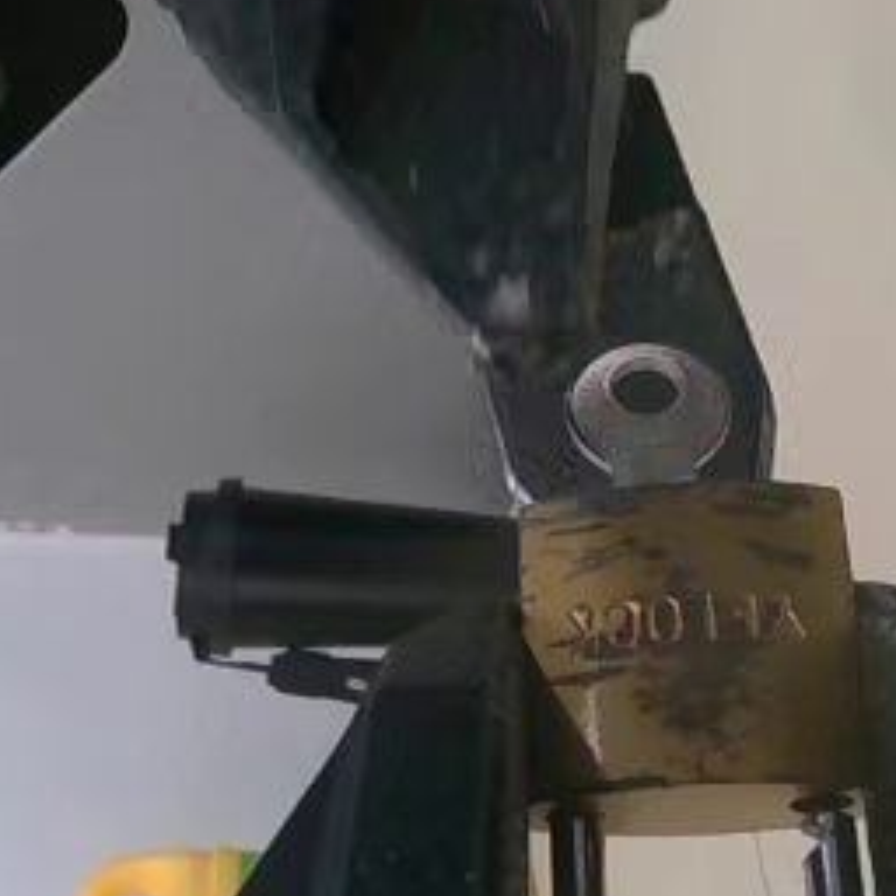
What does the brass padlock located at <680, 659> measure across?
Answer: About 0.023 metres.
